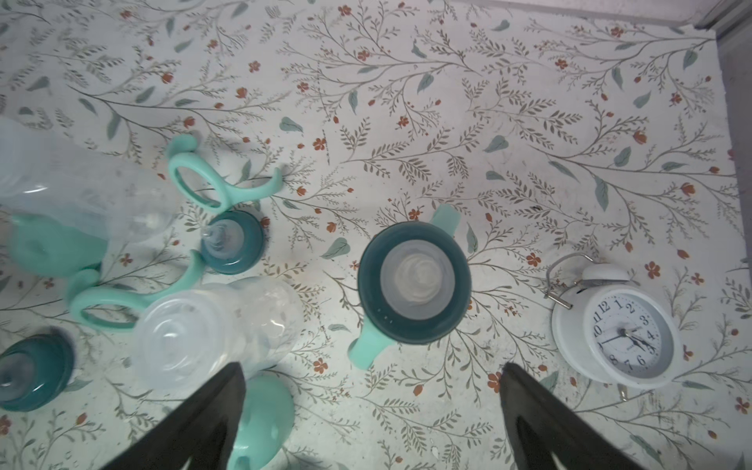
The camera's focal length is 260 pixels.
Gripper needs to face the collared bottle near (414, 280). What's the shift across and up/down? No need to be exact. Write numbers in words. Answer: right by two centimetres / up by one centimetre
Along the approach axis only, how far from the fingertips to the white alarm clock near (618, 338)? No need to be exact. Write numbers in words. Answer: eleven centimetres
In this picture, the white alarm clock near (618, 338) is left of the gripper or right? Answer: right
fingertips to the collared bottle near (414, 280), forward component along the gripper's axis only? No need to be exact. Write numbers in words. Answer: five centimetres
